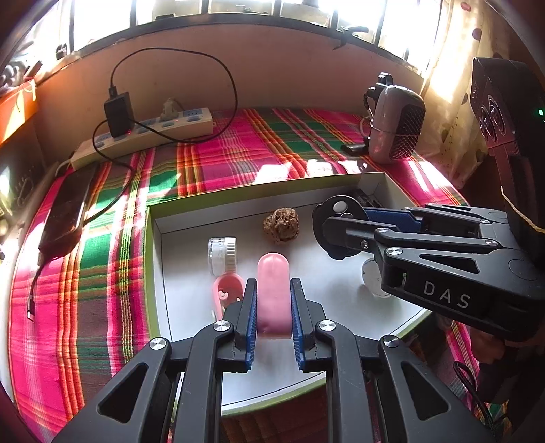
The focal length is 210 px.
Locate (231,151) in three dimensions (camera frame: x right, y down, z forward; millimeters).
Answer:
(-54, -105, 260)

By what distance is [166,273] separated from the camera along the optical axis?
0.144 m

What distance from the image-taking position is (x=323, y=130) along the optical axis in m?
0.352

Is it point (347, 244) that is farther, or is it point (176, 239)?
point (176, 239)

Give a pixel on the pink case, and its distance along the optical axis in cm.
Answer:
[272,292], 10.5 cm

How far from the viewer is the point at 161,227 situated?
0.522 feet

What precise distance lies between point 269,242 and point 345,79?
0.473 m

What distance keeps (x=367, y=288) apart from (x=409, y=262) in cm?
9.9

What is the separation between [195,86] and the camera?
31.5cm

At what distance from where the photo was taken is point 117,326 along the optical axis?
0.369 ft

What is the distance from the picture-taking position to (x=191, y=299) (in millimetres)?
135

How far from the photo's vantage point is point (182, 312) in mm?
127

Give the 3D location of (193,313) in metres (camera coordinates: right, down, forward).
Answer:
(-0.054, 0.056, 0.129)

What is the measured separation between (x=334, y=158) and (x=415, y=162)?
21.7 cm

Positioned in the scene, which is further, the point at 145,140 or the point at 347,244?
the point at 145,140

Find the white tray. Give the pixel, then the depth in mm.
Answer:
[191, 222], 167 mm

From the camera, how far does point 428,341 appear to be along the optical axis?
0.125m

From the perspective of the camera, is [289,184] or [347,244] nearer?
[347,244]

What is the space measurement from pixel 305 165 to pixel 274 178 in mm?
48
